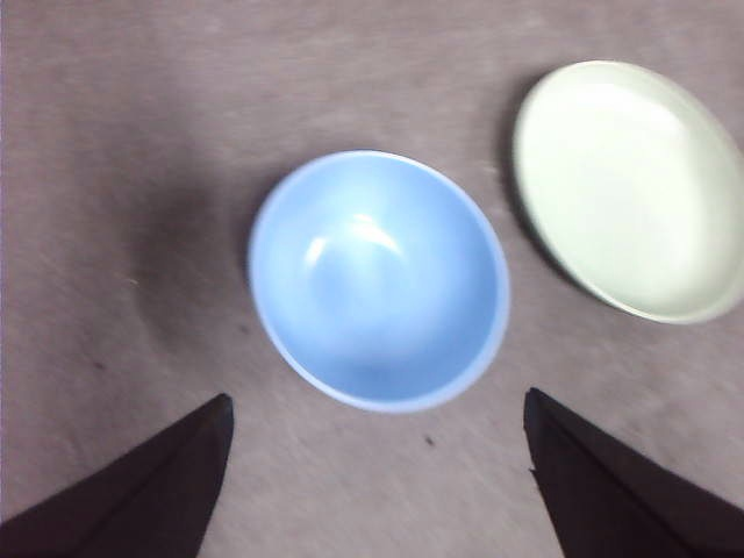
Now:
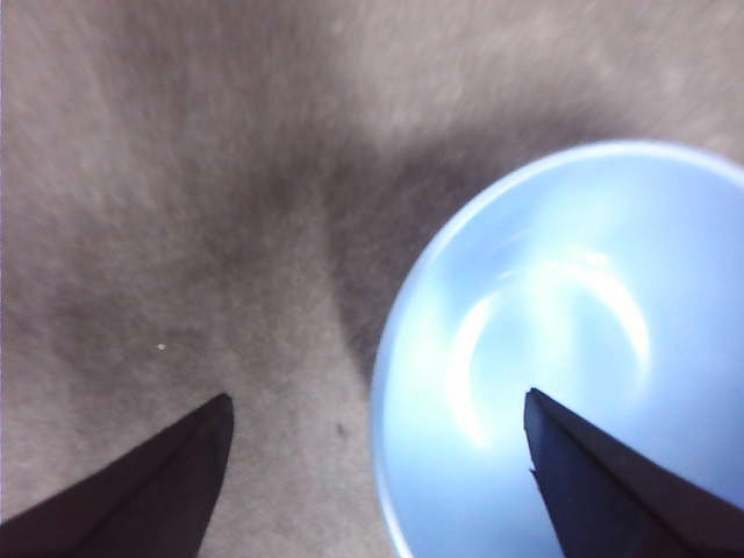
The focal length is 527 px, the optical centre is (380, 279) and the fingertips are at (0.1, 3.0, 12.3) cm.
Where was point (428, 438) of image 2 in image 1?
[293, 319]
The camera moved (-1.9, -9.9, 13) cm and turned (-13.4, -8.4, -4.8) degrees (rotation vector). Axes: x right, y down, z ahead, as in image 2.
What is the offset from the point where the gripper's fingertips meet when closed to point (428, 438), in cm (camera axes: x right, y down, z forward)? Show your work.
Match in image 1: (293, 319)
Lens distortion: small
Corrected for the turn = (293, 319) rotated by (13.4, 8.4, 4.8) degrees = (373, 191)
Disparity in y = 191 - 438 = -247 px
Pixels from centre = 191 - 279 = -88 px
Depth = (focal length * move down - pixels from centre * move ahead) / disparity = (527 * (-9.9) - (-88) * 13) / (-247) = (-5217.3 - (-1144)) / (-247) = -4073.3 / (-247) = 16.5 cm
Right of the camera = (x - centre x) * depth / focal length = (428 - 380) * 16.5 / 527 = 1.5 cm
Down from the camera = (y - centre y) * depth / focal length = (438 - 279) * 16.5 / 527 = 5.0 cm
From the fingertips = (right, down, depth) - fingertips = (1.5, 5.0, 16.5) - (0.1, 3.0, 12.3) = (1.4, 2.0, 4.2) cm
Between the fingers? no
